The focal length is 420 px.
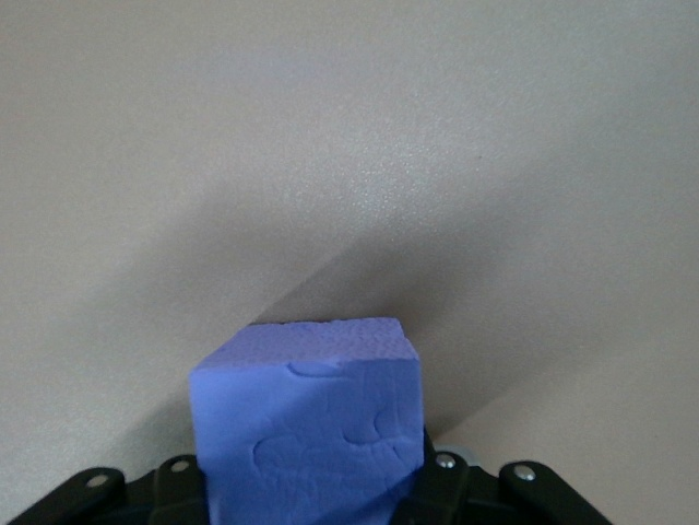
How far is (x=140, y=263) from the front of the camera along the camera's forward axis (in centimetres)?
16.3

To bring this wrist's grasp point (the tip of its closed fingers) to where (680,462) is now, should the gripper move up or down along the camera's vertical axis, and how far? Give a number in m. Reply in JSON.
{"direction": "down", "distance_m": 0.020}

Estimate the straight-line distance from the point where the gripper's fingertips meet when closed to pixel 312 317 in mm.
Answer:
39

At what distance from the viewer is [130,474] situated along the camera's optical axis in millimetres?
166

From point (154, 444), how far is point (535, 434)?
0.152m

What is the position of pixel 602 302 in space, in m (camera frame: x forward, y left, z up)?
(0.165, -0.099, -0.015)

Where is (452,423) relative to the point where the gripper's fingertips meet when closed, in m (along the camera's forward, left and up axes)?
(0.004, -0.051, -0.004)

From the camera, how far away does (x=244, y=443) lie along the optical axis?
107 mm

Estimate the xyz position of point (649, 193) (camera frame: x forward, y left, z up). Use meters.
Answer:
(0.163, -0.116, 0.028)

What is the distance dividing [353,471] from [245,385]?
0.035 metres

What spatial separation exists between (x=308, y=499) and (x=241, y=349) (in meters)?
0.045

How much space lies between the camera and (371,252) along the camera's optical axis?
163mm

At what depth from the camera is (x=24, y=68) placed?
0.520ft

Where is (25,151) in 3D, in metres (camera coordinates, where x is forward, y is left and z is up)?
(0.160, 0.125, 0.043)

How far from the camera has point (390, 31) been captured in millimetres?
159

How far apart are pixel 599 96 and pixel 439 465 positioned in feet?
0.481

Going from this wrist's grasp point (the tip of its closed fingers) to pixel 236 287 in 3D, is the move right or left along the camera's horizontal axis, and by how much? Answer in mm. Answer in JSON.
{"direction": "left", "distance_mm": 34}

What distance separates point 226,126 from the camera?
0.527 feet

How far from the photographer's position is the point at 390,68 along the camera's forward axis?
0.160 m

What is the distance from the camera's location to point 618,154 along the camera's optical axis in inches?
6.40

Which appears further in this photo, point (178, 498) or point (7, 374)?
point (7, 374)

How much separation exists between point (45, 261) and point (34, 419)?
0.062m

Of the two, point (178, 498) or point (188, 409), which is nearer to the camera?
point (178, 498)

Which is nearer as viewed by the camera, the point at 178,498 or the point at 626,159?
the point at 178,498

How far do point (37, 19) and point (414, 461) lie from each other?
7.94 inches
